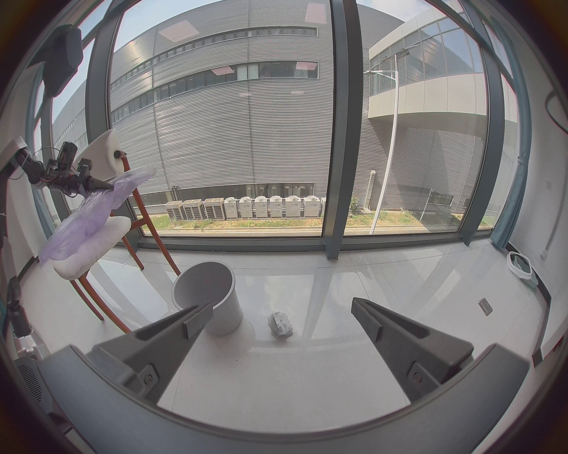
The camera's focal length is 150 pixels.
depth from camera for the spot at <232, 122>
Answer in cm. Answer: 64.7 centimetres.
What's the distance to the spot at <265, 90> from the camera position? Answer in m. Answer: 0.569 metres.
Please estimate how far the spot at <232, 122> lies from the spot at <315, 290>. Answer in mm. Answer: 918 millimetres.
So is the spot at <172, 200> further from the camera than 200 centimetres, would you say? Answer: No.
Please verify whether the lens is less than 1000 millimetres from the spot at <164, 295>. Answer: Yes.
